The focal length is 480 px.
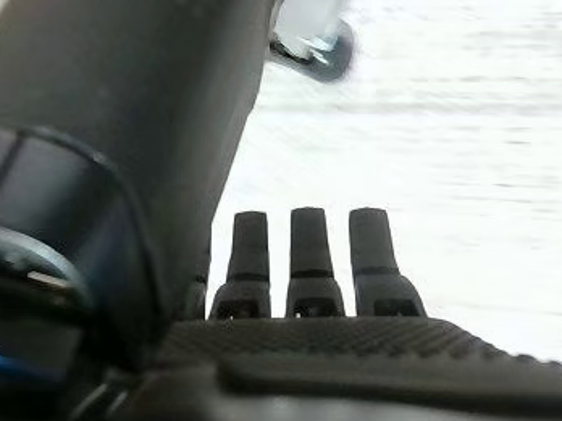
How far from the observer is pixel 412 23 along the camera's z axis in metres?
0.573

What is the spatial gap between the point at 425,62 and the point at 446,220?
0.604 ft

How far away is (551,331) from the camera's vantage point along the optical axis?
1.921 ft

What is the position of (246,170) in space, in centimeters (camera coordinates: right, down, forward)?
(-4.5, -5.2, 61.9)

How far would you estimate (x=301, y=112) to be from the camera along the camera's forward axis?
23.65 inches

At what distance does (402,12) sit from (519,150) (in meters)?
0.204

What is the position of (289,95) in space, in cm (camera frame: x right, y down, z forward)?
(1.0, -14.2, 60.1)

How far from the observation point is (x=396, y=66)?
579mm

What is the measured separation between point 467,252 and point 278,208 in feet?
0.737

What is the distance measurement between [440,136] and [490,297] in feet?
0.639

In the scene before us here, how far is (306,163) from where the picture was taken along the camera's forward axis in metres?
0.606

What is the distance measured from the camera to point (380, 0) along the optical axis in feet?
1.893

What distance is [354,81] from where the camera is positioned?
23.16 inches

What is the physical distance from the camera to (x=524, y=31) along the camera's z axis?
22.04 inches

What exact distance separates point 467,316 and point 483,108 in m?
0.241

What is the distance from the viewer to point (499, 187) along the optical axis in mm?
578

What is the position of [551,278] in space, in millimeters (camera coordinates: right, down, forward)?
(298, 75, 580)
